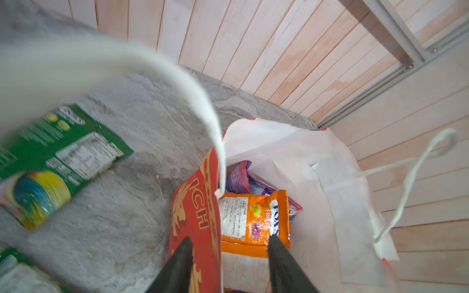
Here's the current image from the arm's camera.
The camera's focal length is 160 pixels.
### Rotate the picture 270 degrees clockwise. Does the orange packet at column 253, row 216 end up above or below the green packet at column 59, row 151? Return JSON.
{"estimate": "above"}

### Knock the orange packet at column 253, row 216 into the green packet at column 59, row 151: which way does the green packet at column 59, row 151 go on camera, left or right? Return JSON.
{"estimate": "left"}

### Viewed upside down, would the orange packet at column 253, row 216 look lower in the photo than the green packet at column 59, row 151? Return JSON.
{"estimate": "no"}

